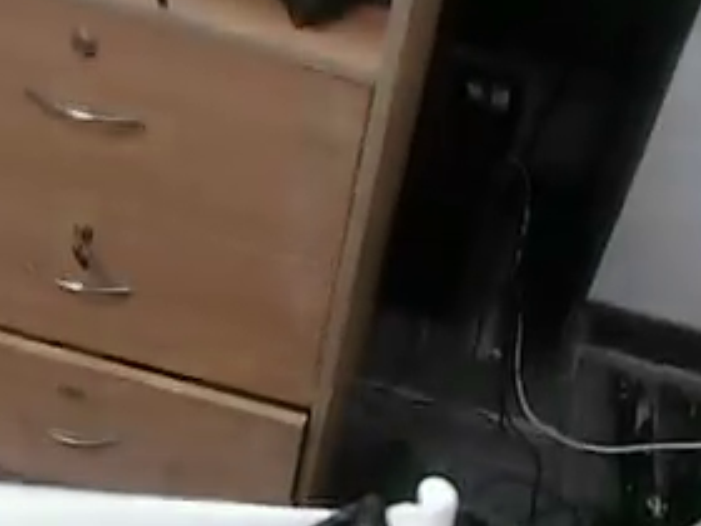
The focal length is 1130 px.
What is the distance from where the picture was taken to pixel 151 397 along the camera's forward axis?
53.17 inches

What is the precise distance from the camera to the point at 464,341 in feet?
5.564

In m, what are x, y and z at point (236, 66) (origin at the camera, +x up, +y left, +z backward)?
(0.190, 0.109, -1.156)

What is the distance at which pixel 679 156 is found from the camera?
162.8 cm

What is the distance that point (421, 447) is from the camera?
150.3 cm

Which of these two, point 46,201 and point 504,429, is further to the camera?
point 504,429

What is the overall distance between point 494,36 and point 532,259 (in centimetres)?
35.9

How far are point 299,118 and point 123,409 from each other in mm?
429

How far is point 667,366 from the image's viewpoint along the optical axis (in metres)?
1.724

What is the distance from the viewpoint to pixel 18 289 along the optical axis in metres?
1.341

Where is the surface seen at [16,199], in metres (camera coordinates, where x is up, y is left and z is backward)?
(0.065, 0.352, -1.279)

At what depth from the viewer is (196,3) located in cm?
115.7

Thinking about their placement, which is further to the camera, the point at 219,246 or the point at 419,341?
the point at 419,341

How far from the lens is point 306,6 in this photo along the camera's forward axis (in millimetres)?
1174

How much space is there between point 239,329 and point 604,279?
2.241 feet

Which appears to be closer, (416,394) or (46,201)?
(46,201)

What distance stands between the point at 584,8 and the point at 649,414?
22.98 inches

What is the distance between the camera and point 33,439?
1.421 m

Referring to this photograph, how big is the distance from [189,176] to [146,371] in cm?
25.9

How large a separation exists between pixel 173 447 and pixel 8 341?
219 mm

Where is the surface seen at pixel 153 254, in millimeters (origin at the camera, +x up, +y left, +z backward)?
(8, 213, -1292)
